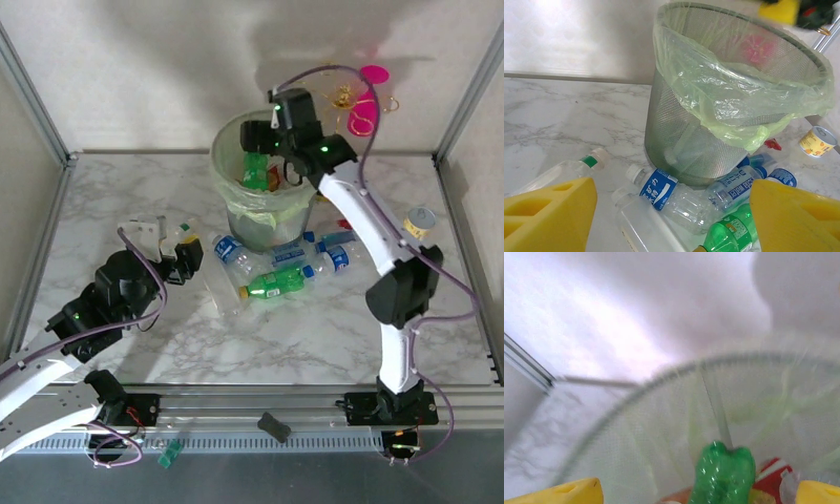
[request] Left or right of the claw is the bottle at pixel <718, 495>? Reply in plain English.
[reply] In the photo, the bottle at pixel <718, 495> is found to the right of the gripper.
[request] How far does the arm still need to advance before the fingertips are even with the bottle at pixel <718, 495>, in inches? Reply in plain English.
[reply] Projected onto the approach axis, the distance from the fingertips to the bottle at pixel <718, 495> comes to 3.6 in.
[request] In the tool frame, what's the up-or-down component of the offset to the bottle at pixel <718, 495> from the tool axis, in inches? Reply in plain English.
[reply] Aligning the fingers with the bottle at pixel <718, 495>, as seen in the wrist camera, takes a vertical move of 3.9 in down.
